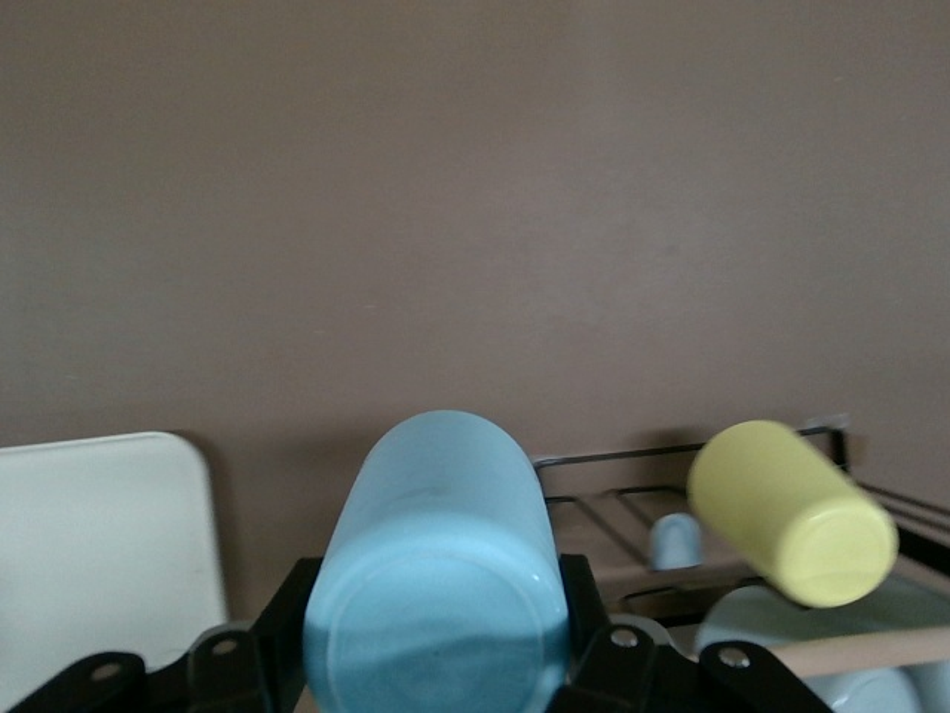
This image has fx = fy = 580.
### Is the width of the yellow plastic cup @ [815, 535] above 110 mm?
nope

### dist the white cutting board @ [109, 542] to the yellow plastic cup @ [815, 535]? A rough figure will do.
437 mm

